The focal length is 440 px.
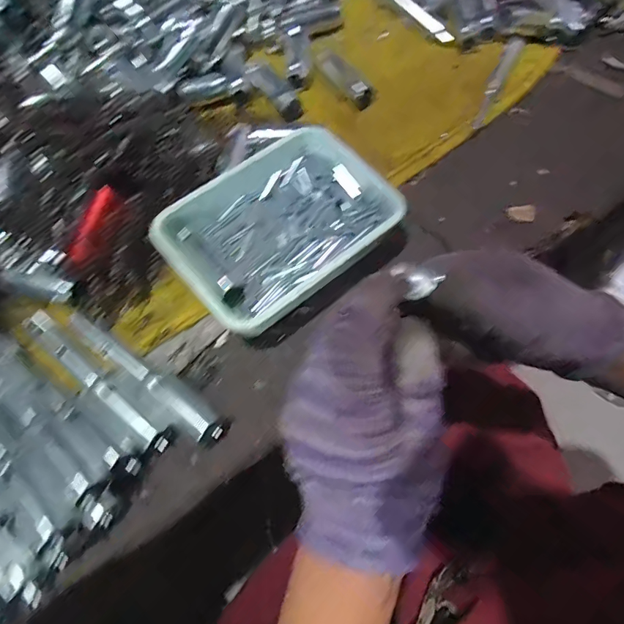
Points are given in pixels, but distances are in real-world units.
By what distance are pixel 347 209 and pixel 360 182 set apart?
2.5 centimetres

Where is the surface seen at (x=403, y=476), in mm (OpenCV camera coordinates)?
(38, 68, 180)

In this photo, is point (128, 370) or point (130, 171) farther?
point (130, 171)

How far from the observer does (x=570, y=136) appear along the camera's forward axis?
1.543ft

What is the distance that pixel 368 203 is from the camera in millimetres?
363

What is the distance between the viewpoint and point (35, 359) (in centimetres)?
32.0

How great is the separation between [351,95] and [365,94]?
0.013 meters

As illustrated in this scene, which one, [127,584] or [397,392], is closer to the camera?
[397,392]

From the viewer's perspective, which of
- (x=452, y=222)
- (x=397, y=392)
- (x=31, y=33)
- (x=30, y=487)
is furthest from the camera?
(x=452, y=222)

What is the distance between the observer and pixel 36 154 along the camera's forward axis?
0.358 m

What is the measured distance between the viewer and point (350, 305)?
0.600 ft

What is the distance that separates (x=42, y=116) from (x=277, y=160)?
0.195m

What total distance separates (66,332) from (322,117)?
1.034ft

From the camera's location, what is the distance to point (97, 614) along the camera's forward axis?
448 millimetres

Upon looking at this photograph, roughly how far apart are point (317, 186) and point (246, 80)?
6.02 inches

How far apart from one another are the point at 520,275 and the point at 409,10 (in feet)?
1.317

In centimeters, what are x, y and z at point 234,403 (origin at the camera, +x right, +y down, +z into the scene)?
(-5.9, 6.9, 32.8)

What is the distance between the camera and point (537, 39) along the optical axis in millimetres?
495

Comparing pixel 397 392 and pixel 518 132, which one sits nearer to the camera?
pixel 397 392

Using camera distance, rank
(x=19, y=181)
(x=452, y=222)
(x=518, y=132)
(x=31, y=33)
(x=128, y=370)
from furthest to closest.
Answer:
(x=452, y=222), (x=518, y=132), (x=31, y=33), (x=19, y=181), (x=128, y=370)

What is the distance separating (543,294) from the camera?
0.784ft

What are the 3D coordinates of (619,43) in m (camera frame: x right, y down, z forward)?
(0.338, -0.295, 0.479)

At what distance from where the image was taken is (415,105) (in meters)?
0.463
